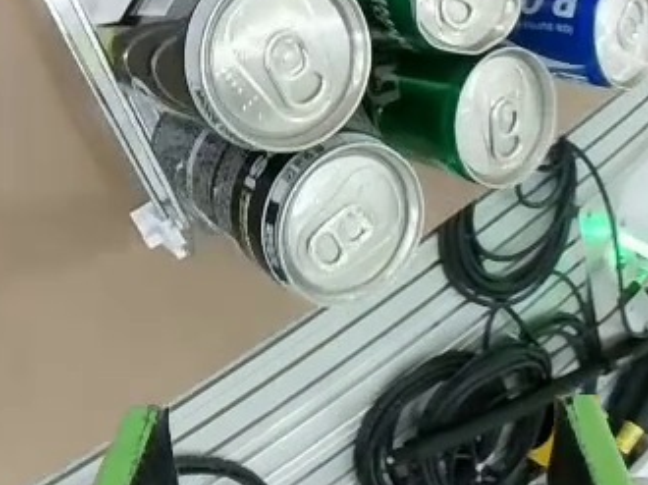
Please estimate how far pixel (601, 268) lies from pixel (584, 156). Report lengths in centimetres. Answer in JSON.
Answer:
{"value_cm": 15.6}
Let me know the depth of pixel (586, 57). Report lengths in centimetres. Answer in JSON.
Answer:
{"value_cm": 27.0}
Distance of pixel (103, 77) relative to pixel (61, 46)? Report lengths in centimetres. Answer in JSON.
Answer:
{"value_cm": 2.4}
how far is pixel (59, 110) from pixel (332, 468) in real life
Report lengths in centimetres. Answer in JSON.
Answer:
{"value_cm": 47.3}
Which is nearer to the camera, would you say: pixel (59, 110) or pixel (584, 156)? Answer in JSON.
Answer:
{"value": "pixel (59, 110)"}
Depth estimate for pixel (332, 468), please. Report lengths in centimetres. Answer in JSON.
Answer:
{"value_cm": 66.4}
